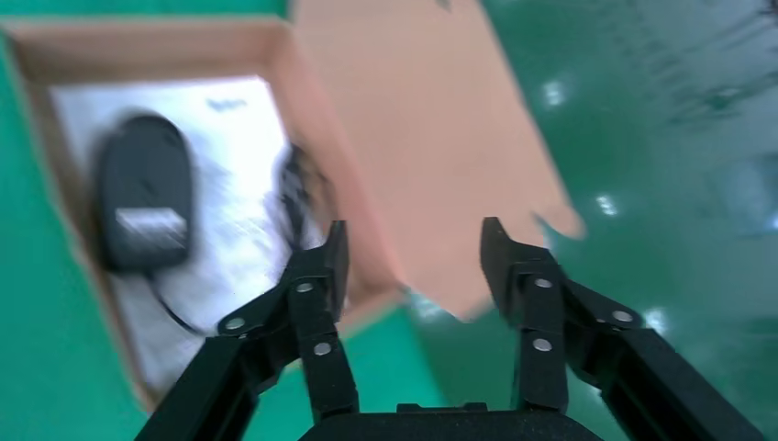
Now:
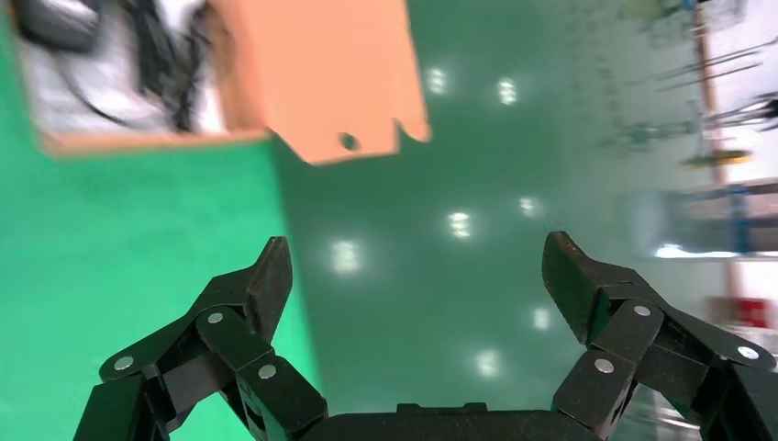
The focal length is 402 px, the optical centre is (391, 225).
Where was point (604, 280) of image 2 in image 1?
on the gripper
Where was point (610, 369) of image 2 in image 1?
on the gripper
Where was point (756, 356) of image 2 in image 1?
on the gripper
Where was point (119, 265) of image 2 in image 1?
out of view
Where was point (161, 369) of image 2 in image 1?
on the gripper
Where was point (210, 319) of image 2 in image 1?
on the gripper
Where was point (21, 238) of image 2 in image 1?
out of view
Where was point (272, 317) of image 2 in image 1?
on the gripper
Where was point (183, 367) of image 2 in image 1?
on the gripper
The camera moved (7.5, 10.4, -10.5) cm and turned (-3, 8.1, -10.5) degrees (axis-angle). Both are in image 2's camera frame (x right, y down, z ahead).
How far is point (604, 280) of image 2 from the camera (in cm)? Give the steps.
In image 1: it moves with the camera, so can't triangulate
Estimated depth ≈ 11.5 cm
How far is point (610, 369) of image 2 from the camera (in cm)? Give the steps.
In image 1: it moves with the camera, so can't triangulate
Estimated depth ≈ 7.9 cm
